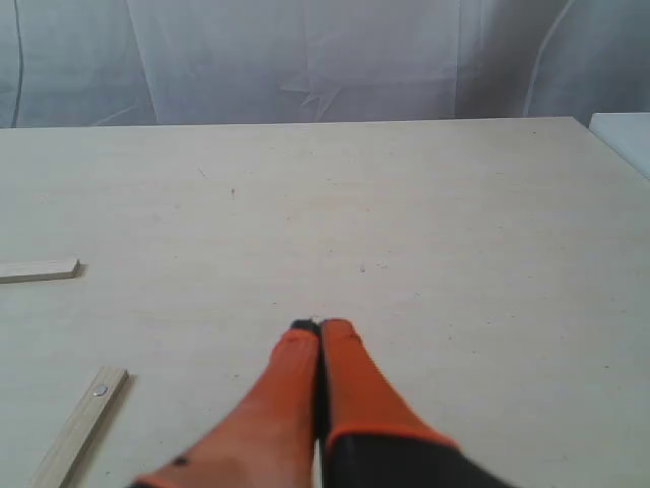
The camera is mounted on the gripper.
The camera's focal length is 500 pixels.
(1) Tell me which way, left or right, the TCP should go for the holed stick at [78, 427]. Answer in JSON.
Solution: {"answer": "left"}
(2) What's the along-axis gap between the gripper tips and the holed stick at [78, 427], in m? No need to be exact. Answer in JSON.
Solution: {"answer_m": 0.14}
